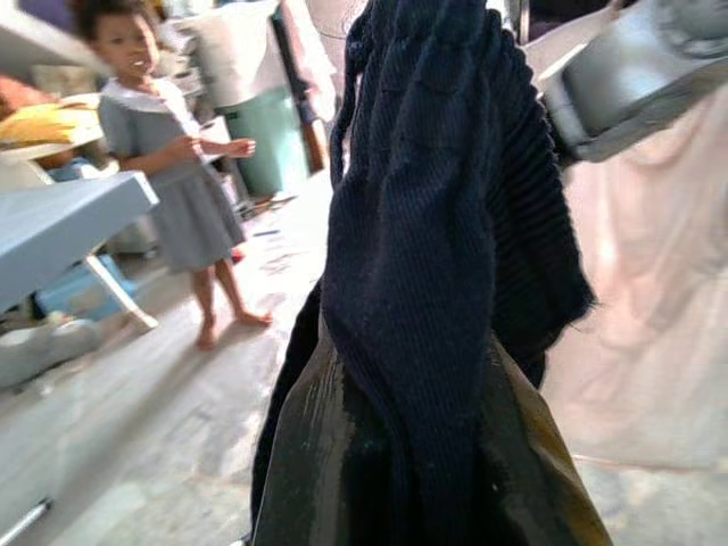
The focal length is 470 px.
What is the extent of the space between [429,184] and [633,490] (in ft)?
3.386

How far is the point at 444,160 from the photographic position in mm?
74

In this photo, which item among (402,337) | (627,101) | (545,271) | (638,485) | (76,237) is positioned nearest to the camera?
(402,337)

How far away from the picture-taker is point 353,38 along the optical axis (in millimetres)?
106

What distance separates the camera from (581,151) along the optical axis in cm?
24.7

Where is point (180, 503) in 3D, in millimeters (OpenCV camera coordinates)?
(-430, 525, 1045)

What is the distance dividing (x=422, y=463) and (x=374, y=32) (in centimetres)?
8.0

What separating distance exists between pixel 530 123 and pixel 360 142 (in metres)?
0.042

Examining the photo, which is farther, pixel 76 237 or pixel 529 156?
pixel 76 237

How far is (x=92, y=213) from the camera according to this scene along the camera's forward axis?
20.02 inches

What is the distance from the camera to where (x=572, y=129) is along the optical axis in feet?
0.796

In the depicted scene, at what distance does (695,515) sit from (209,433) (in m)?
1.073

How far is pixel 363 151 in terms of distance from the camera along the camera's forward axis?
0.268 feet

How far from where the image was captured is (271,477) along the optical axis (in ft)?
0.201

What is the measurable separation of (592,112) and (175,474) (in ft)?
3.956

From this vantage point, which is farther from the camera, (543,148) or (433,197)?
(543,148)

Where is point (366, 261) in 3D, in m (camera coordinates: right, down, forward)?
(0.000, -0.002, 0.068)

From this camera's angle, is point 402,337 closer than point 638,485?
Yes

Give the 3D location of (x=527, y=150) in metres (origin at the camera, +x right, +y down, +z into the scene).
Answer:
(0.036, -0.028, 0.105)

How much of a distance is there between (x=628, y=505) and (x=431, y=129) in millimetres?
1013

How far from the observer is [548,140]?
0.106m

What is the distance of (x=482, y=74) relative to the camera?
8.4cm

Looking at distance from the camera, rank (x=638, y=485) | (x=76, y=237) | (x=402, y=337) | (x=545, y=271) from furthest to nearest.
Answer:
1. (x=638, y=485)
2. (x=76, y=237)
3. (x=545, y=271)
4. (x=402, y=337)
